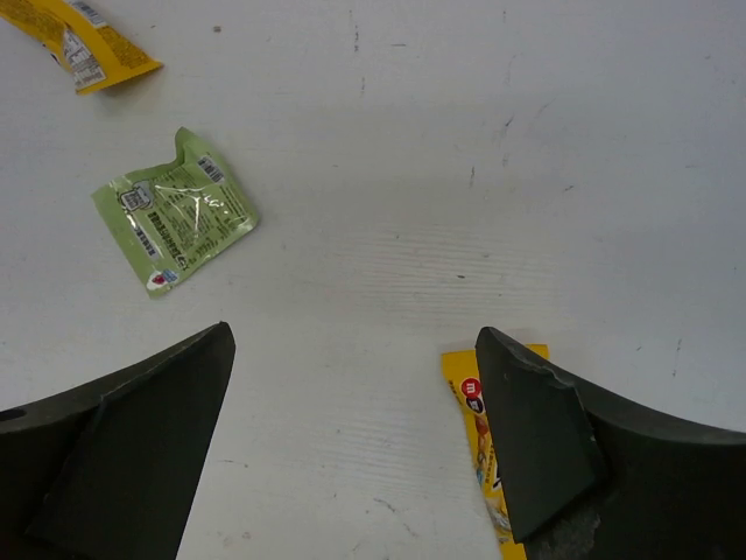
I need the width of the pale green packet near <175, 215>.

0.100 metres

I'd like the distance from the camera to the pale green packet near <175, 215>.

0.331 metres

